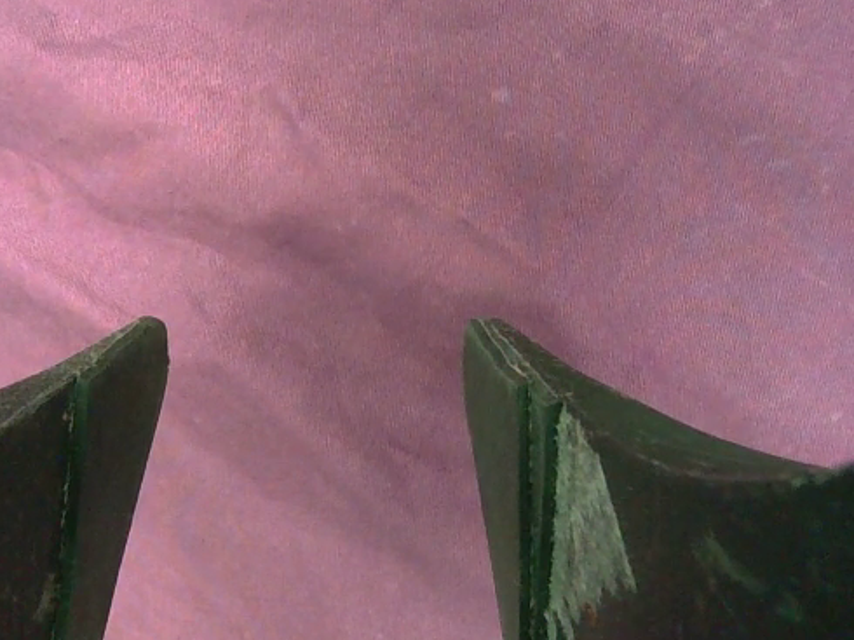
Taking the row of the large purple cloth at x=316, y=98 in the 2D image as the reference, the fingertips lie below it.
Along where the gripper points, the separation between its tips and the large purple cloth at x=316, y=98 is 6.2cm.
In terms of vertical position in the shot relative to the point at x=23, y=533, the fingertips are further up.
